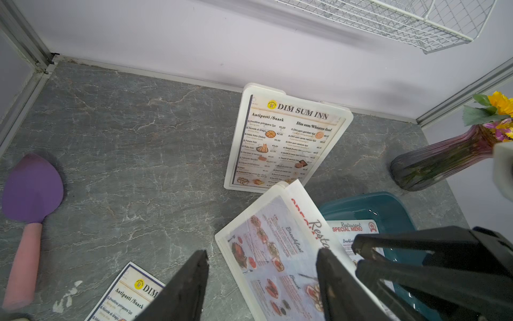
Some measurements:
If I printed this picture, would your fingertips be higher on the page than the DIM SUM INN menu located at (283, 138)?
No.
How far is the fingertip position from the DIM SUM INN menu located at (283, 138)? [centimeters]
21.9 centimeters away.
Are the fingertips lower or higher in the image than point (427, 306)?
The fingertips are higher in the image.
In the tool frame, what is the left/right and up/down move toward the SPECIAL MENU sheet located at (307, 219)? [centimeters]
Move 4.7 centimeters right and 3.8 centimeters down.
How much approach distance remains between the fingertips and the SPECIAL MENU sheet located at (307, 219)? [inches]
2.6 inches more.
